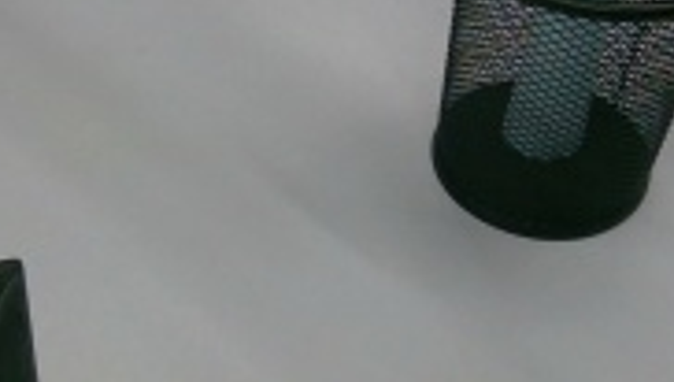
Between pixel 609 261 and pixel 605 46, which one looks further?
pixel 609 261

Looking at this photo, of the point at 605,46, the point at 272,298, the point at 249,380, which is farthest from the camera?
the point at 272,298

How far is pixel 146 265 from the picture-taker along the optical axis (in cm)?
27.7

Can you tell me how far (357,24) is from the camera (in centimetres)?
37.3

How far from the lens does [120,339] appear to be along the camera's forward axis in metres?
0.257

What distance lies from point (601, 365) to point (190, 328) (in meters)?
0.132

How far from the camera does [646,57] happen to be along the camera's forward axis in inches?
9.04

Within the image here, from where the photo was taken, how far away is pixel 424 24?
373 mm

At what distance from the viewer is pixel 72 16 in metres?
0.375

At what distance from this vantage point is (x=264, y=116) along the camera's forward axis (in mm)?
329

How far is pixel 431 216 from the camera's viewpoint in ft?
0.958

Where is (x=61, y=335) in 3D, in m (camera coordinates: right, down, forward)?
(-0.088, 0.046, 0.257)

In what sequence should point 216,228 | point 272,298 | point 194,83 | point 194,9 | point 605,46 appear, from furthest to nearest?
1. point 194,9
2. point 194,83
3. point 216,228
4. point 272,298
5. point 605,46

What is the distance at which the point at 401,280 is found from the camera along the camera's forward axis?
273 millimetres

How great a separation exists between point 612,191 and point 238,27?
0.603 feet

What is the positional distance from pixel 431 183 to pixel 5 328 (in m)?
0.238

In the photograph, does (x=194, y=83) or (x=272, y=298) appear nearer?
(x=272, y=298)

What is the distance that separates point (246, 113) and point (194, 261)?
0.255ft

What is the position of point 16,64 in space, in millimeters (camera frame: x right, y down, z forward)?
(-137, -54, 351)

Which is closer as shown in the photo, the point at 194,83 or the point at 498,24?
the point at 498,24

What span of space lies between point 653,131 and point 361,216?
10.3 centimetres

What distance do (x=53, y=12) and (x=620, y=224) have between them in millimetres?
266

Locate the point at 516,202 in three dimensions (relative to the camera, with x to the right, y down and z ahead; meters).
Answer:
(0.063, 0.004, 0.279)
